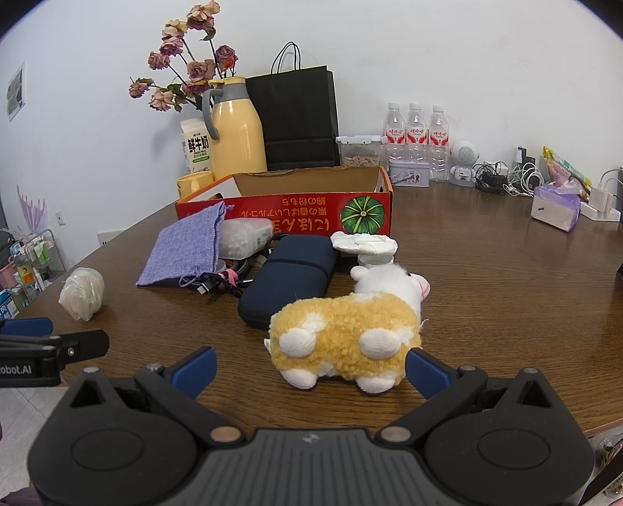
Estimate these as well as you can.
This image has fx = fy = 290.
> Pixel (552, 226) is how far from the camera?
43.7 cm
> Compare the depth of pixel (317, 308) and the wooden table at (506, 296); which is closer to the camera?
Pixel (317, 308)
> Distance of pixel (552, 226) relative to pixel (118, 178)?
149.7 cm
